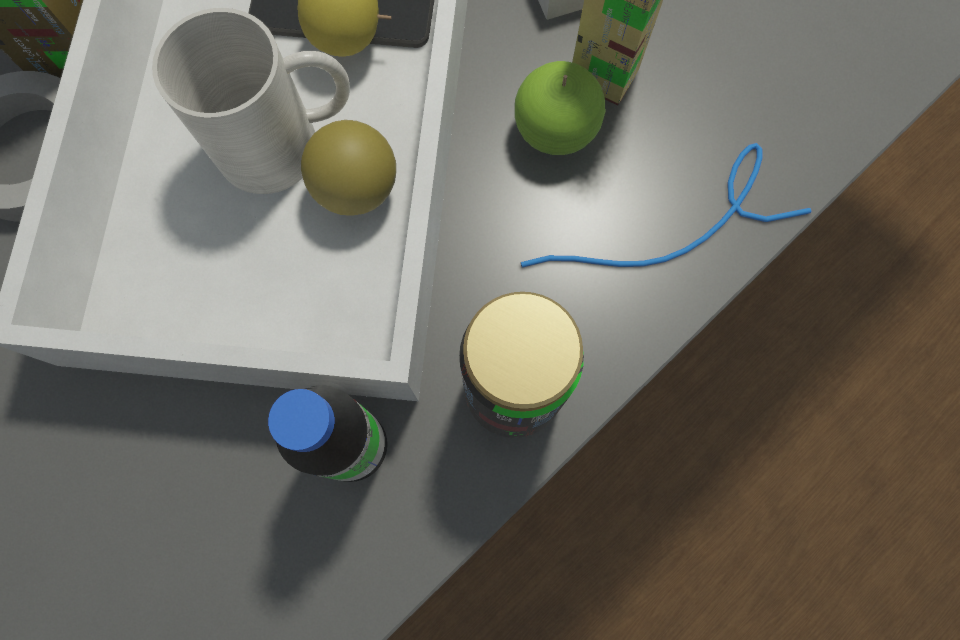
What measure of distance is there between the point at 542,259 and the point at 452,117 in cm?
13.4

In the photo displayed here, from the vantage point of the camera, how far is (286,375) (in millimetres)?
449

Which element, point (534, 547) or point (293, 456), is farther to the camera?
point (534, 547)

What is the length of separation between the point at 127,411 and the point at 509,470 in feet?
0.887

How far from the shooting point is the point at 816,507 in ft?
4.446

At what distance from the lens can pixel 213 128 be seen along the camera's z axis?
0.448 metres

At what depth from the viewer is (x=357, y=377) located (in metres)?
0.431

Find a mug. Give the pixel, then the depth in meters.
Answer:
[226,77], 0.515 meters

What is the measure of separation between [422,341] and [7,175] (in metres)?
0.352

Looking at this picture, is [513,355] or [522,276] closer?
[513,355]

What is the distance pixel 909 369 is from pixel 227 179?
1.383 meters

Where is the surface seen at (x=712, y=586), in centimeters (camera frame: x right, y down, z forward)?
(42.9, 49.2, 132.0)

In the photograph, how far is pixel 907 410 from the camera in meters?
1.401

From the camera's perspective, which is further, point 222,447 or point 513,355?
point 222,447

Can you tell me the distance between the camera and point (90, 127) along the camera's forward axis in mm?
503

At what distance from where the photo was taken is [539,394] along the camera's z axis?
369 millimetres

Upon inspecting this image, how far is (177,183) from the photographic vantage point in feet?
1.782

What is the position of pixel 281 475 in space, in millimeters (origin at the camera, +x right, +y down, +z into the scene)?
(-136, 106, 489)

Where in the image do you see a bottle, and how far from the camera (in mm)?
(327, 434), 357 mm
